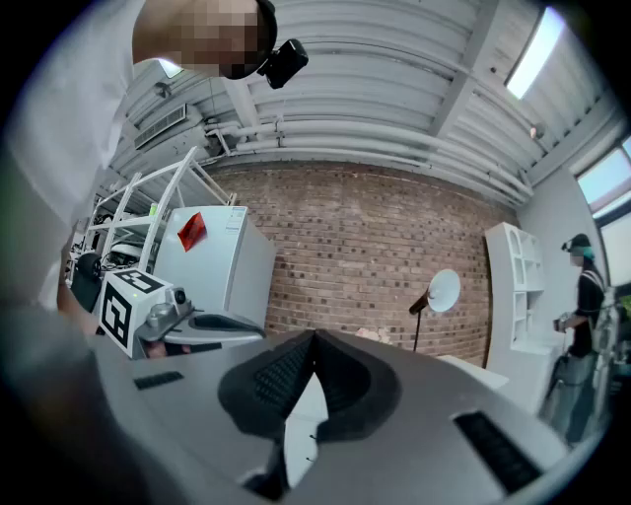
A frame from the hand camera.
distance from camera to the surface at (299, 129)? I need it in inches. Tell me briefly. The camera is separated from the surface at (299, 129) by 44.9 in.
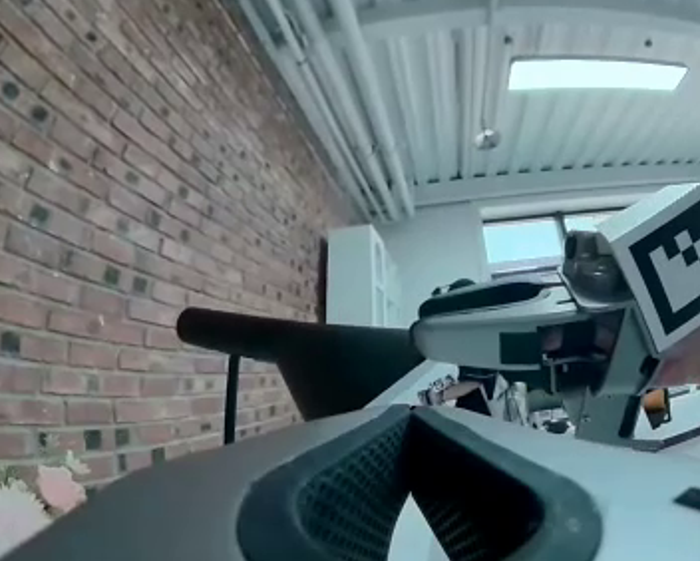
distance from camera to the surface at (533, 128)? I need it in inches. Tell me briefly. The camera is separated from the surface at (533, 128) by 83.6 in.
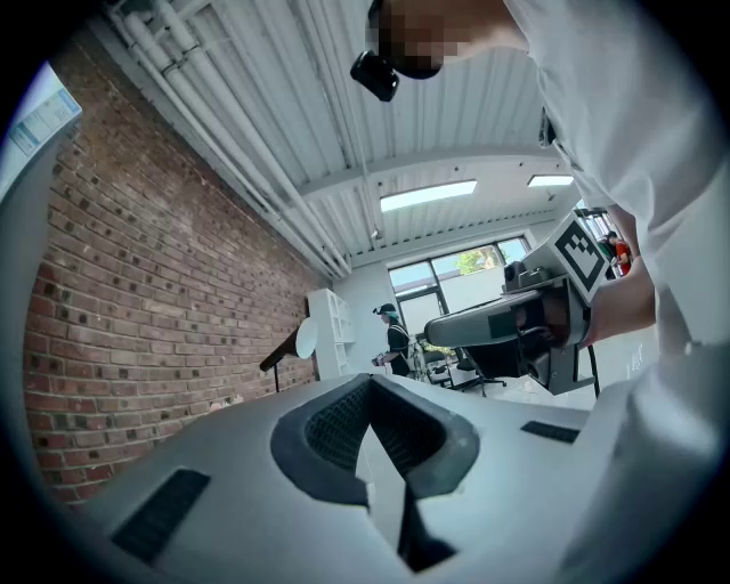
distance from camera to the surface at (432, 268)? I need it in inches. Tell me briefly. The camera is separated from the surface at (432, 268) by 131.6 in.
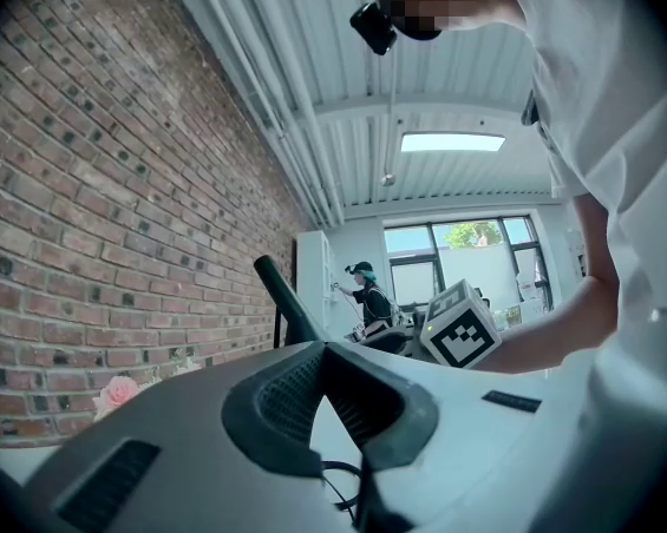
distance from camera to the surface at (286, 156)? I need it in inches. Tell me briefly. The camera is separated from the surface at (286, 156) by 60.1 in.
